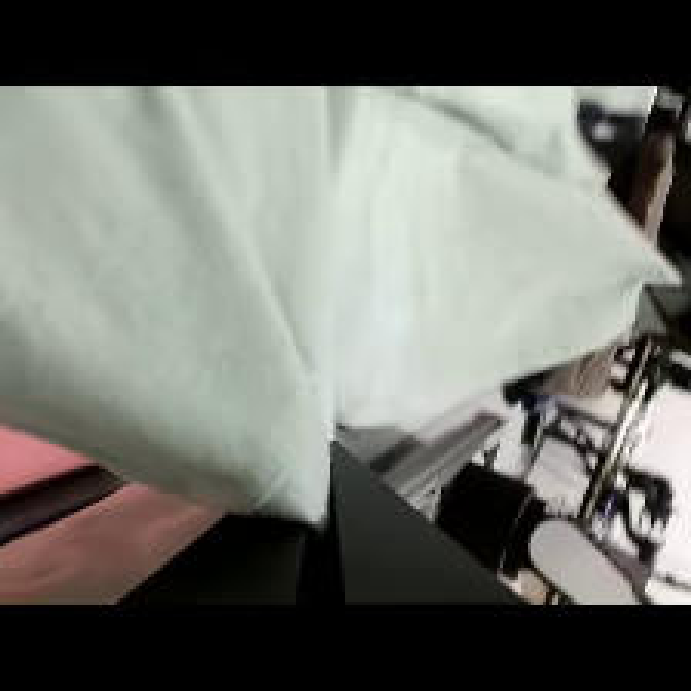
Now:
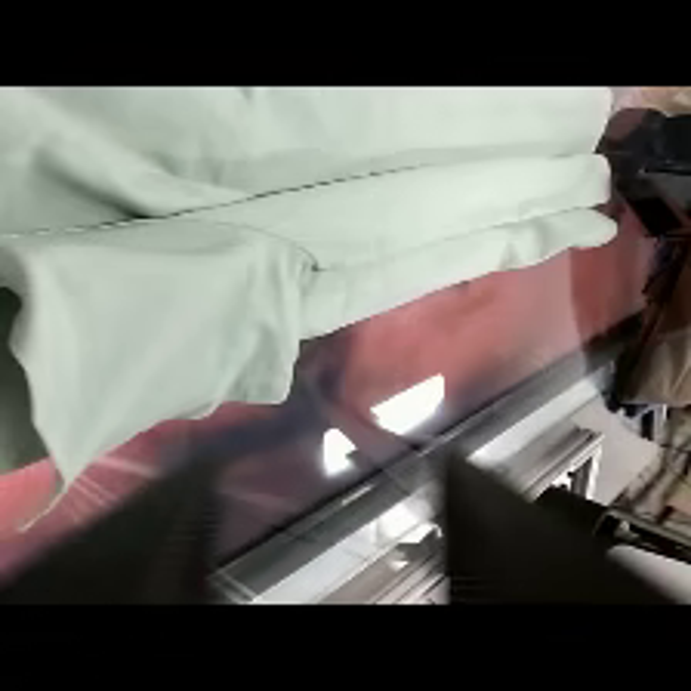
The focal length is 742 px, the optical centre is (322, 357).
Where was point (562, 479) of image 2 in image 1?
[479, 456]
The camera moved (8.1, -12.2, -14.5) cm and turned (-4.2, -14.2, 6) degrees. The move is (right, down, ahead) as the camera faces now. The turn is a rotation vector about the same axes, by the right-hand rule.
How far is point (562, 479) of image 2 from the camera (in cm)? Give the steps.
Match in image 1: (479, 456)
Lens distortion: small
Without the rotation = (479, 456) rotated by (4.2, 14.2, -6) degrees = (692, 379)
Shift in x = 692 - 562 = 130 px
Pixels from centre = 692 - 322 = 370 px
Depth = (focal length * move right - pixels from centre * move ahead) / shift = (742 * 8.1 - 370 * (-14.5)) / 130 = (6010.2 - (-5365)) / 130 = 11375.2 / 130 = 87.5 cm
